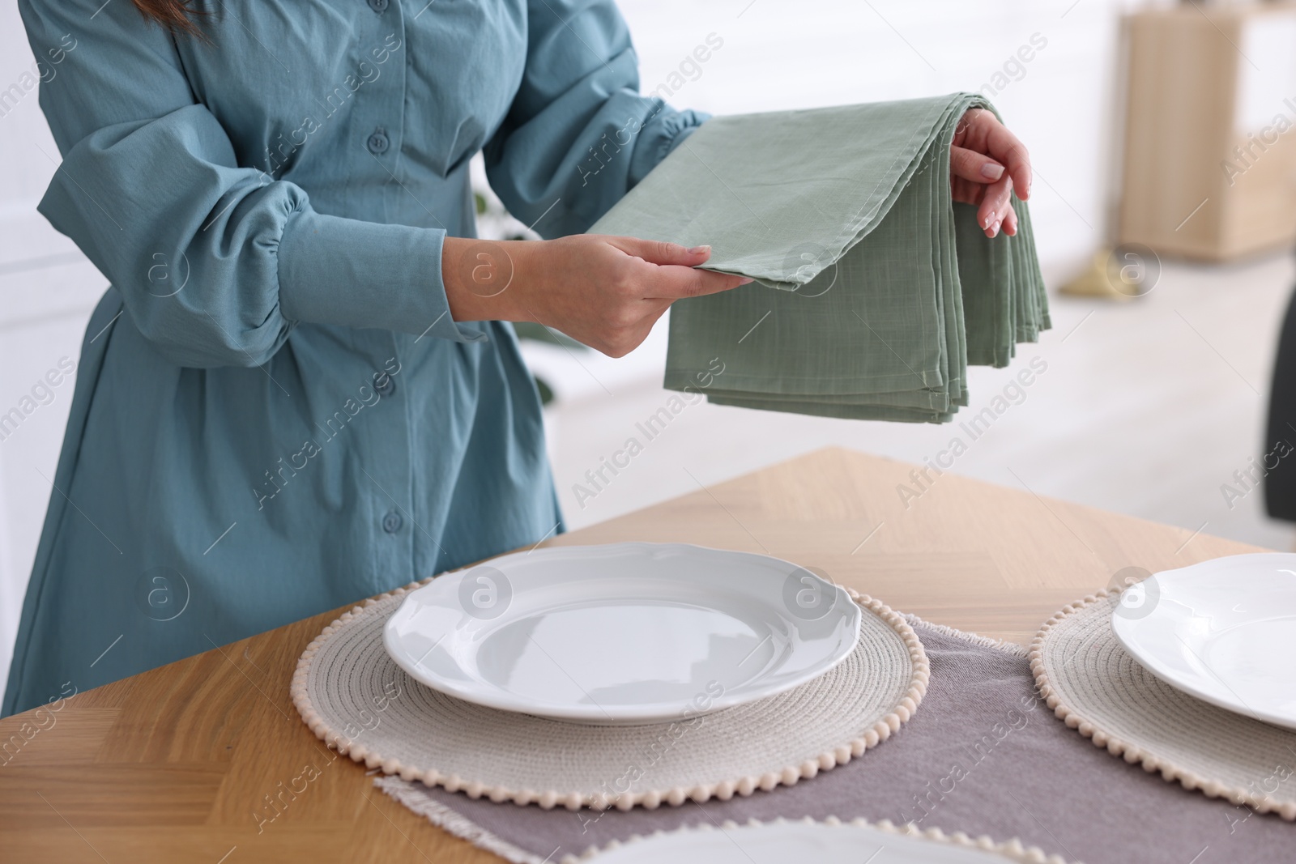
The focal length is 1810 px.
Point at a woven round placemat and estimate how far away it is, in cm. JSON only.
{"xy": [603, 755], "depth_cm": 97.1}
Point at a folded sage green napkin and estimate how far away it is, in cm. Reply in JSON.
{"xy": [836, 261], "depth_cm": 112.4}
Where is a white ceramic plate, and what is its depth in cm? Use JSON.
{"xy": [621, 632], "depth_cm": 107.4}
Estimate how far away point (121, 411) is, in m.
1.291
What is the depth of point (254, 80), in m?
1.194
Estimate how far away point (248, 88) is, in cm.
119.3
